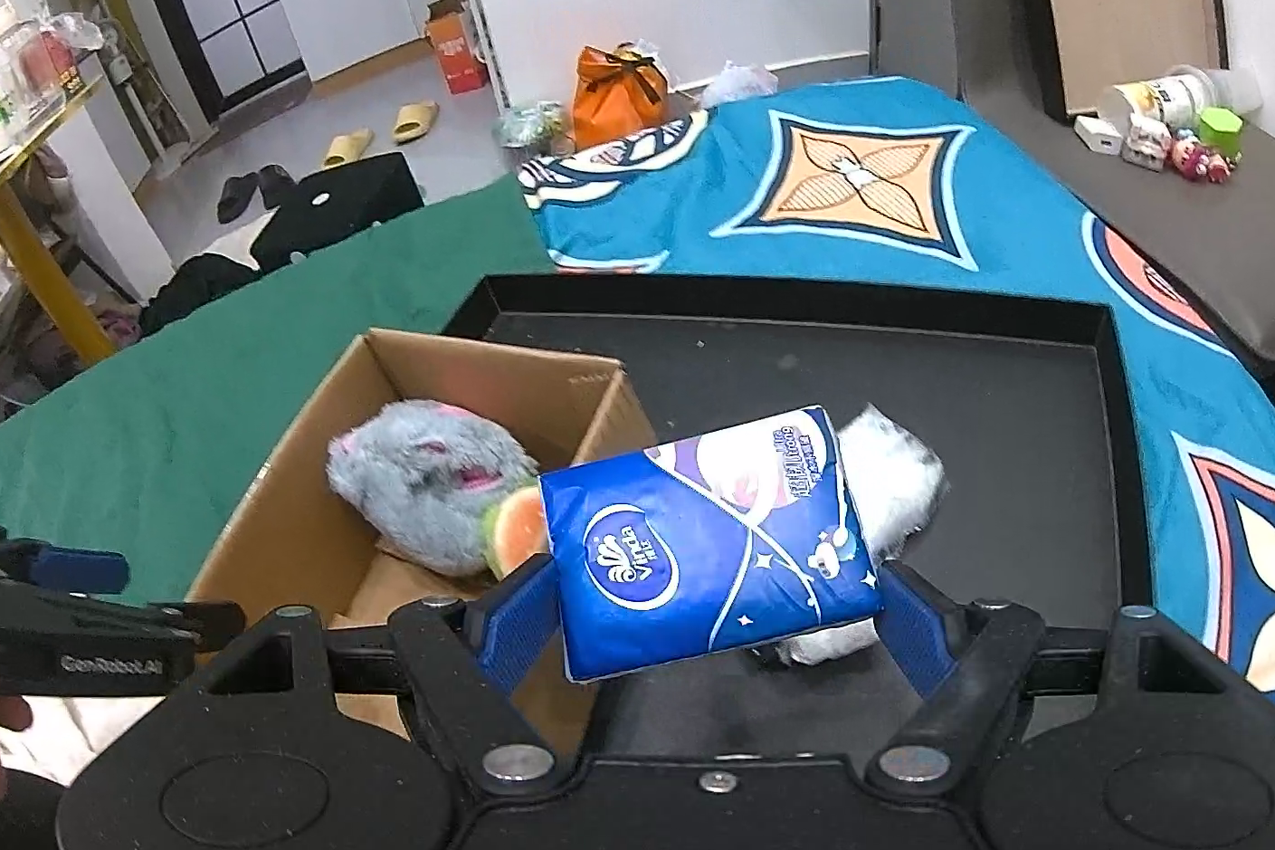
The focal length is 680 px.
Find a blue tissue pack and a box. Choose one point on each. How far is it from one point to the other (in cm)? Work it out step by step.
Blue tissue pack: pixel (708, 540), depth ≈ 13.1 cm
Box: pixel (273, 524), depth ≈ 25.9 cm
Offset across the image ≈ 20.5 cm
Depth offset = 25.9 - 13.1 = 12.8 cm
Total distance = √(offset across the image² + depth offset²) = √(20.5² + 12.8²) = 24.2 cm
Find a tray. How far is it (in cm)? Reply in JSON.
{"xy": [1061, 443], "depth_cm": 32.6}
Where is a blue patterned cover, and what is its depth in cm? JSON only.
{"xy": [881, 188], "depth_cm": 49.0}
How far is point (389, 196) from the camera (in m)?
1.109
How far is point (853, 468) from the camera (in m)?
0.310
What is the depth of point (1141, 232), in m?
0.477
